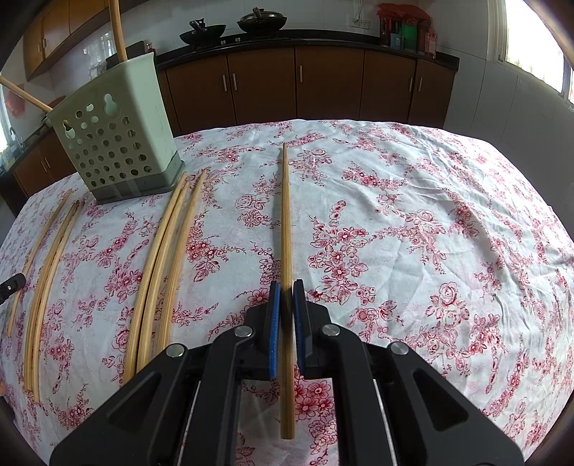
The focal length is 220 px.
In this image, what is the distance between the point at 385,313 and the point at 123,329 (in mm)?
174

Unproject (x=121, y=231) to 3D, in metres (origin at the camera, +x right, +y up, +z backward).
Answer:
(-0.160, 0.001, -0.172)

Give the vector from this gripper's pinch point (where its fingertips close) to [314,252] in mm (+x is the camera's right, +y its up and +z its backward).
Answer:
(18, 23, -21)

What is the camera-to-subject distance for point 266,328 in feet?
0.270

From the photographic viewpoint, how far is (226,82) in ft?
3.373

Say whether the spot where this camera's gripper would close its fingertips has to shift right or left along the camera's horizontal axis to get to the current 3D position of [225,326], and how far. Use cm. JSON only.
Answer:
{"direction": "left", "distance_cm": 3.7}

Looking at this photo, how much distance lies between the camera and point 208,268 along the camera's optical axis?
144 mm

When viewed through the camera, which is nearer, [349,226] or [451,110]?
[349,226]

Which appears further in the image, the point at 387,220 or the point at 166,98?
the point at 166,98

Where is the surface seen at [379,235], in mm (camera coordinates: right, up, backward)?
(70, -2, -156)

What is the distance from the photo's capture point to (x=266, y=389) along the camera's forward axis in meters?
0.093

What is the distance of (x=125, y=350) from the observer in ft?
0.335

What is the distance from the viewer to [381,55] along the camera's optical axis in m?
0.917

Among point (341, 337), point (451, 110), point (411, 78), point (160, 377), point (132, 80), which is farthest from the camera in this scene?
point (451, 110)

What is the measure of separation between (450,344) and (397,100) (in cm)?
156.0

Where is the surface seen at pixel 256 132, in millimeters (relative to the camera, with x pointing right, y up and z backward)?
(-41, 136, -279)

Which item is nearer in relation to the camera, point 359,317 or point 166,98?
point 359,317

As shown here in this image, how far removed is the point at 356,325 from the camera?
0.114 m

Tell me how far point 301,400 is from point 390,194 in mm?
181

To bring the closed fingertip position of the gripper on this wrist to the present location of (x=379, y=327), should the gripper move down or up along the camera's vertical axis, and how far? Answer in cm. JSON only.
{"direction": "down", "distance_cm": 1.8}

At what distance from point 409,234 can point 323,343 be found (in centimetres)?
12.2

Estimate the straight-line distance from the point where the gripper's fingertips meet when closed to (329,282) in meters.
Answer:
0.027

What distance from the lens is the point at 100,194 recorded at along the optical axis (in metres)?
0.197

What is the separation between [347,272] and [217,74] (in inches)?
52.12

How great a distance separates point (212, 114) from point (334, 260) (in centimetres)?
135.9

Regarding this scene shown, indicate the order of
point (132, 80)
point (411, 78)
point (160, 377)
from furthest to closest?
point (411, 78) → point (132, 80) → point (160, 377)

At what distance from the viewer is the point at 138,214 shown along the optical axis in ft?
0.608
